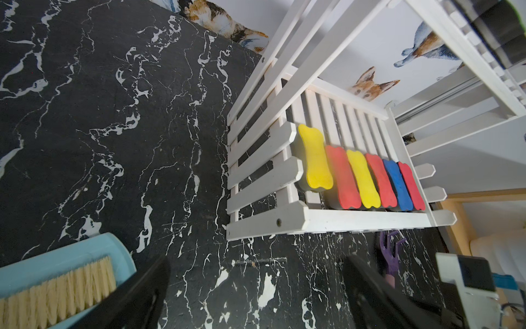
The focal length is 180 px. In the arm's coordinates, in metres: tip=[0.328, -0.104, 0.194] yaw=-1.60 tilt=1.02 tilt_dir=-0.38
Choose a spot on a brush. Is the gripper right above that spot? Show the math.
Brush: at (42, 305)
Where the gripper would land: (189, 260)
Offset right in the image: about -0.125 m
Offset up in the image: about -0.034 m
Image right, in the arm's axes = (cos(yaw), sin(yaw)) = (cos(-1.60), sin(-1.60)) = (-0.029, -1.000)
Image up, in the arm's axes = (-sin(yaw), cos(yaw)) = (1.000, -0.029)
Move = offset right * image right + offset up * image up = -0.125 * (-0.029, -1.000) + (-0.034) * (1.000, -0.029) = (-0.030, 0.126) m
Target = tip + move = (0.328, -0.104) + (-0.030, 0.126) = (0.298, 0.022) m
Distance to move = sqrt((-0.030)^2 + 0.126^2) = 0.130 m
Lined up (within 0.02 m)? 0.130 >= 0.02, so no
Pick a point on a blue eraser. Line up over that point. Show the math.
Blue eraser: at (391, 166)
Where the gripper would land: (189, 260)
Offset right in the image: about 0.239 m
Offset up in the image: about 0.113 m
Image right, in the arm's axes = (cos(yaw), sin(yaw)) = (cos(-1.60), sin(-1.60)) = (-0.029, -1.000)
Image up, in the arm's axes = (-sin(yaw), cos(yaw)) = (1.000, -0.029)
Move = offset right * image right + offset up * image up = 0.239 * (-0.029, -1.000) + 0.113 * (1.000, -0.029) = (0.106, -0.242) m
Target = tip + move = (0.328, -0.104) + (0.106, -0.242) = (0.434, -0.346) m
Distance to move = sqrt(0.106^2 + (-0.242)^2) = 0.264 m
Lined up before the move (within 0.02 m)? 0.264 >= 0.02, so no
